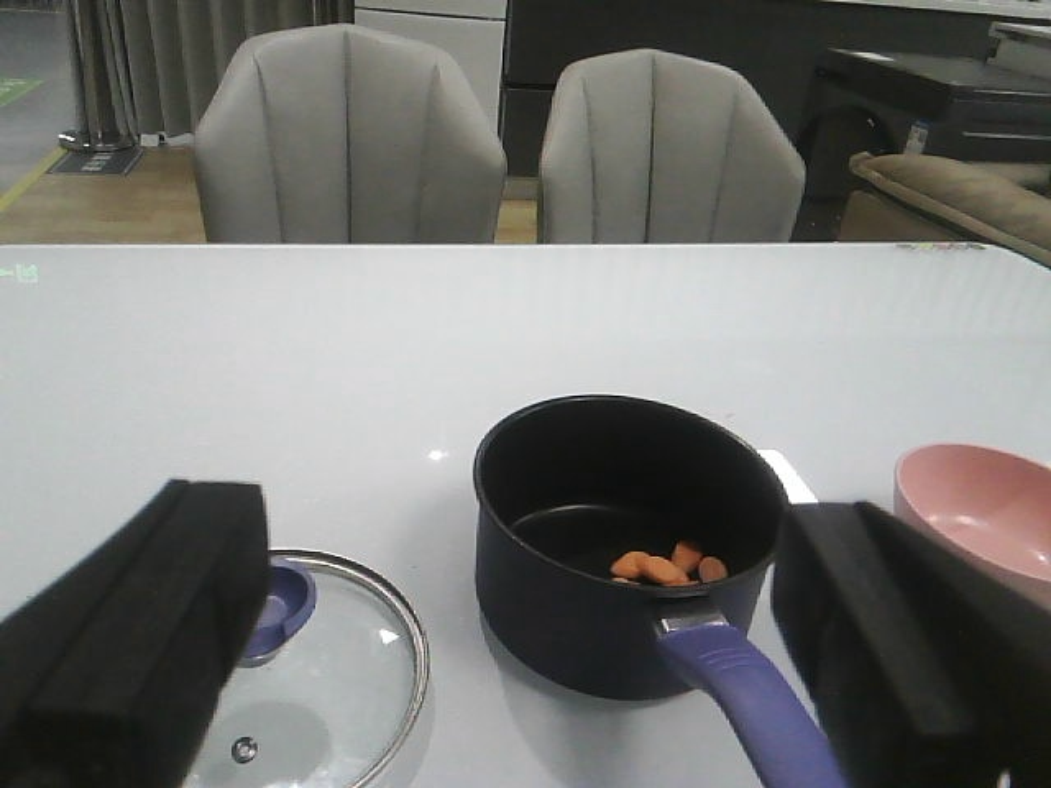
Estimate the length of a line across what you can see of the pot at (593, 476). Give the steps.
True span ≈ 14.4 cm
Opposite edges: (496, 633), (762, 579)
Span in the image = sqrt((762 - 496)^2 + (633 - 579)^2) = 271 px
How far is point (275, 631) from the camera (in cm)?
37.1
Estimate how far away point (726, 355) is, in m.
0.764
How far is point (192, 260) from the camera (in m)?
0.847
